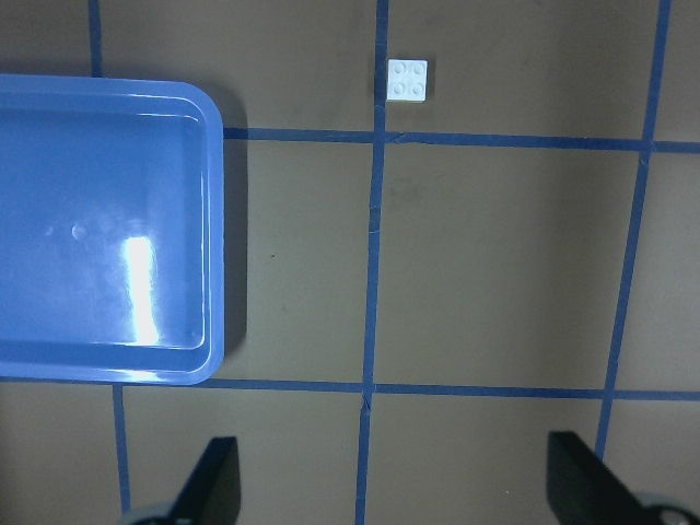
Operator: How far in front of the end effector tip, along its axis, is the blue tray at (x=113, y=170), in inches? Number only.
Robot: 12.0
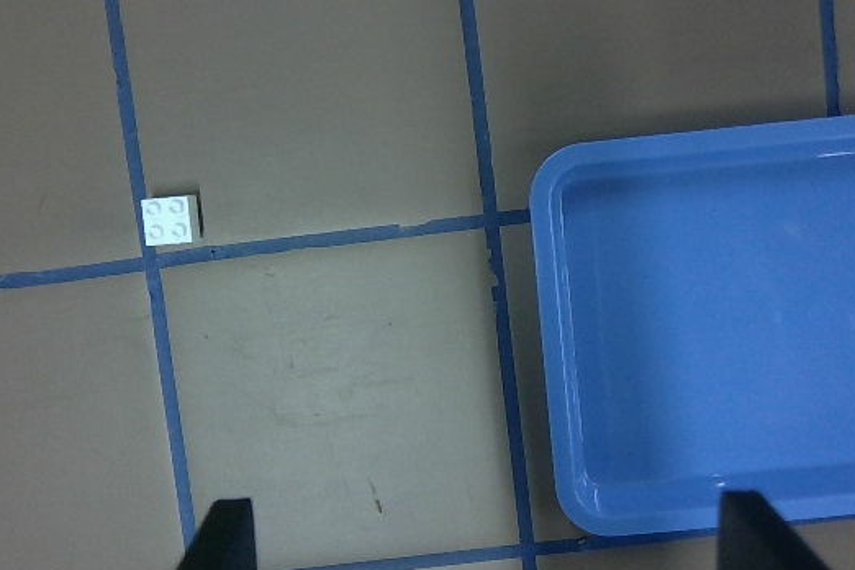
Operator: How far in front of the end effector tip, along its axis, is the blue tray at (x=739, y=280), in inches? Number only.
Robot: 14.5
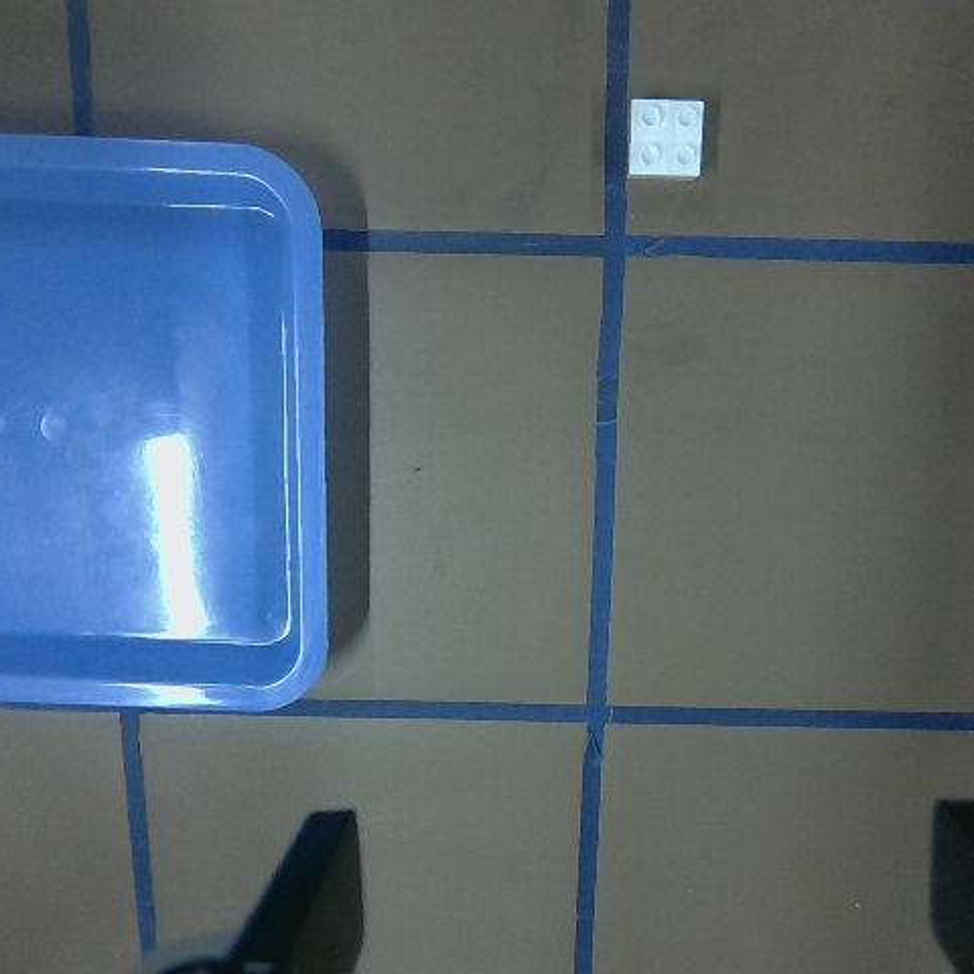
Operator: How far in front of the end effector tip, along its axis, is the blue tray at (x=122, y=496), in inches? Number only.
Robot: 12.2
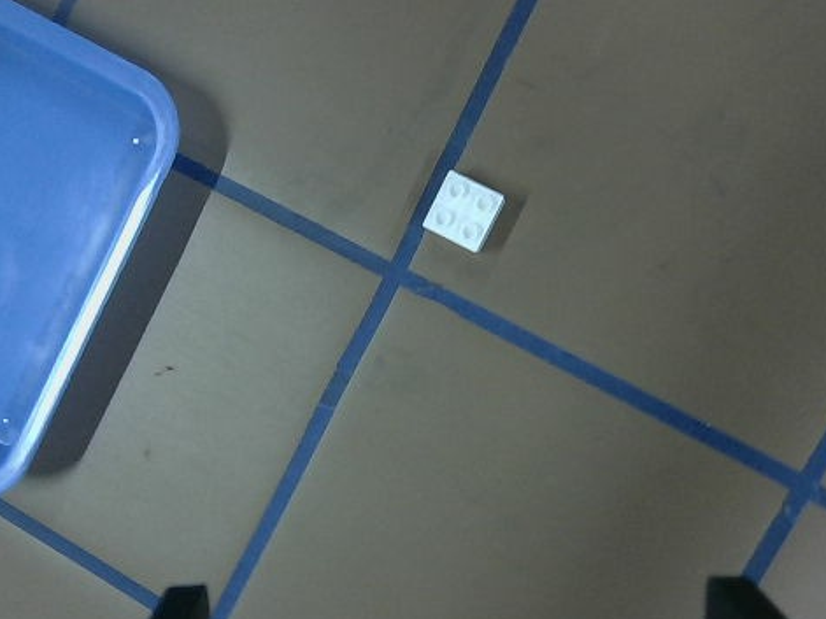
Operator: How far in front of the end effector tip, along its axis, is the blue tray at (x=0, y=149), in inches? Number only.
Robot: 13.4
